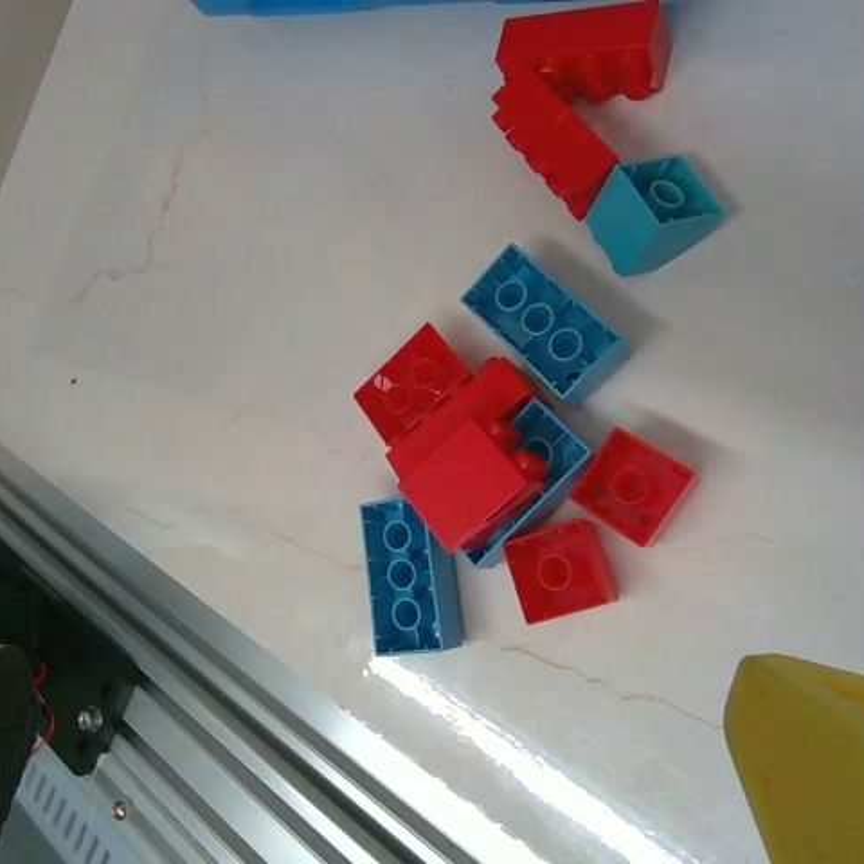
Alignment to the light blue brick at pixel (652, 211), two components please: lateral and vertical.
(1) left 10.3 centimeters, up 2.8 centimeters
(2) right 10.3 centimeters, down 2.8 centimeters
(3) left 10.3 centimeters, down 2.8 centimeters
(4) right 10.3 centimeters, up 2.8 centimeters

4

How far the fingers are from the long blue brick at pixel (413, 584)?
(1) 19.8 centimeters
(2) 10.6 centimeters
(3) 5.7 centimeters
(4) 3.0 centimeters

1

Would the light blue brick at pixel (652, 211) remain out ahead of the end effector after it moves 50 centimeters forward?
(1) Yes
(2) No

2

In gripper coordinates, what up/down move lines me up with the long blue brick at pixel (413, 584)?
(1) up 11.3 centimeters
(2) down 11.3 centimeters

2

